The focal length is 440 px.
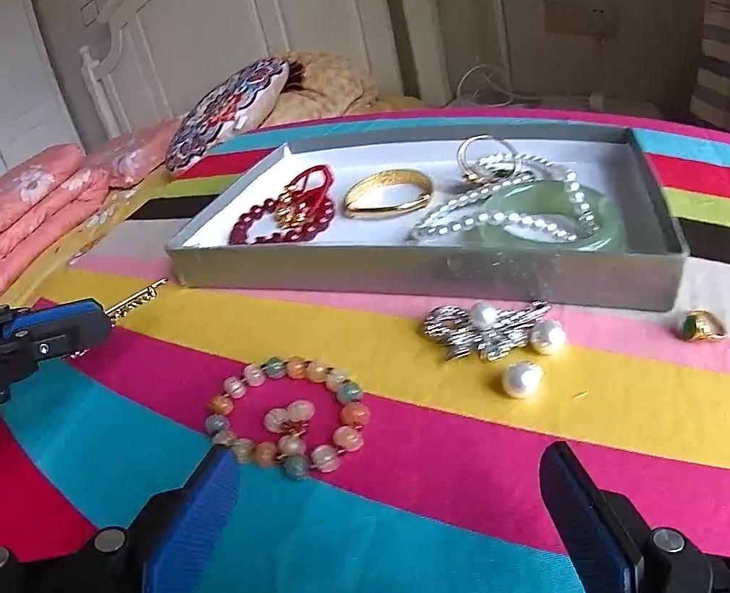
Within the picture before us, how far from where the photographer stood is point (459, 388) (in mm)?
170

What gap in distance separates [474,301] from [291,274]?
0.322 ft

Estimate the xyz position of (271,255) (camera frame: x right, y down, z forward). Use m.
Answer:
(-0.050, -0.023, 0.234)

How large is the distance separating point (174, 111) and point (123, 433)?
1.62 meters

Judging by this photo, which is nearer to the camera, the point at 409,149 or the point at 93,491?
the point at 93,491

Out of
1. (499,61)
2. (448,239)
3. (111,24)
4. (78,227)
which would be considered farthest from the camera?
(111,24)

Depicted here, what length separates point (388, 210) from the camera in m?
0.28

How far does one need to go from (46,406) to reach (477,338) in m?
0.26

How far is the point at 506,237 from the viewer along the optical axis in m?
0.20

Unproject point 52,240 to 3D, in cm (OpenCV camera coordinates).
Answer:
(-90.0, -18.0, 104.4)

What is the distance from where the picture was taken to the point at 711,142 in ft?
1.00

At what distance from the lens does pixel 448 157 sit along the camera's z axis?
334mm

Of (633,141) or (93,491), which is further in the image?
(633,141)

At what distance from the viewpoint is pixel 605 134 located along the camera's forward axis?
0.28m

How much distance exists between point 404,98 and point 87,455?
1.08 m

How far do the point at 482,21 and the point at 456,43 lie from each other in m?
0.09

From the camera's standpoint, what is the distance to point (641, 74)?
0.80 meters

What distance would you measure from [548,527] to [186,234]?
270 millimetres

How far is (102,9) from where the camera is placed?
1257 mm

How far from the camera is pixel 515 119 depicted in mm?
402

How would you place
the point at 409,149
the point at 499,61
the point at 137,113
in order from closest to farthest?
the point at 409,149 → the point at 499,61 → the point at 137,113

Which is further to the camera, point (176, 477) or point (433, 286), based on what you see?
point (433, 286)

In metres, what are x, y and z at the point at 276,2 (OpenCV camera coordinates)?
(-0.263, -0.844, 1.050)
